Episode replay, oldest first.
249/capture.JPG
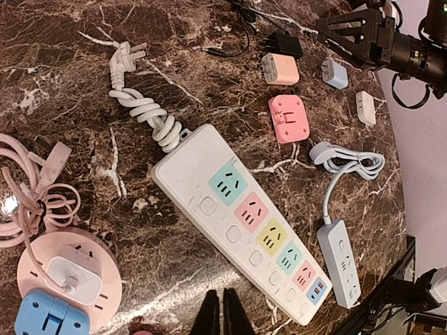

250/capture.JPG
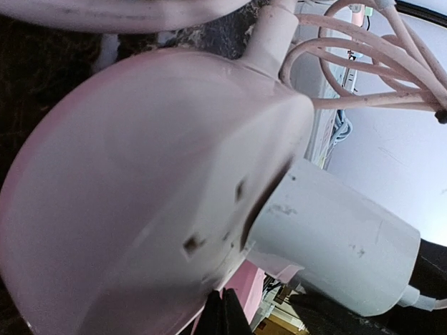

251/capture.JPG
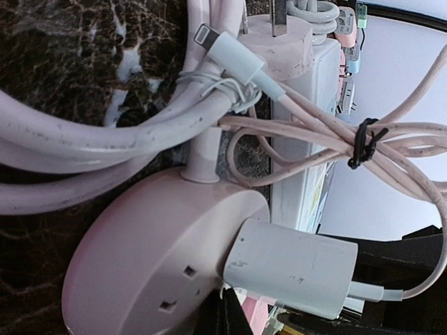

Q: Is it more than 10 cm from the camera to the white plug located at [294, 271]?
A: no
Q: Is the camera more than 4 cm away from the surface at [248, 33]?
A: yes
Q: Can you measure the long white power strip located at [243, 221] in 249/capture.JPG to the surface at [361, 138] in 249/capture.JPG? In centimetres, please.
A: About 33 cm, straight-line.
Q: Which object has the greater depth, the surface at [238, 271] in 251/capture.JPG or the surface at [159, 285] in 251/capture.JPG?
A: The surface at [238, 271] in 251/capture.JPG lies farther out.
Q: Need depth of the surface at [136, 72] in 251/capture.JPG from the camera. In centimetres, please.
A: I'd say 6 cm.
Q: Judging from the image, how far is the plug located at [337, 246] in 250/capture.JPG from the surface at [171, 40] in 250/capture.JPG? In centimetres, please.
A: My estimate is 7 cm.
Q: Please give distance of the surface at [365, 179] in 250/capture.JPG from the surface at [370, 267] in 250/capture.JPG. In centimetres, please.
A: It comes to 75 cm.
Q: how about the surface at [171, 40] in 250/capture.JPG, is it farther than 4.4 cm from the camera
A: yes
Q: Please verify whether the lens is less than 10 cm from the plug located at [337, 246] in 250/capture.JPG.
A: yes
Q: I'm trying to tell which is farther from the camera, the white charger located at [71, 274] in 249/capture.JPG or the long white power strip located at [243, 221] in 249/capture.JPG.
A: My answer is the long white power strip.
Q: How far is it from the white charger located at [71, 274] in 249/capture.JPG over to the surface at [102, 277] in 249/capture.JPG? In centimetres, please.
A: They're about 5 cm apart.
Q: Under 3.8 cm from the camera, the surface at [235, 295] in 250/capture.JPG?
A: no
